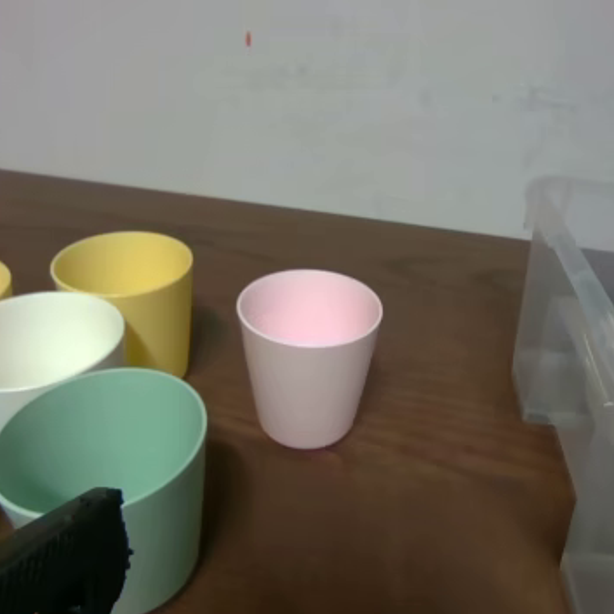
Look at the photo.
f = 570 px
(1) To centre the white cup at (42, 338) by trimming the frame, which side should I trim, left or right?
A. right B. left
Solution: A.
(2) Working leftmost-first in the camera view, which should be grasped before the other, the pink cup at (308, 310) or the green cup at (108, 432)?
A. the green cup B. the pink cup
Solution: A.
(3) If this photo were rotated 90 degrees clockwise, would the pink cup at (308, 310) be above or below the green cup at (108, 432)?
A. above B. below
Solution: B.
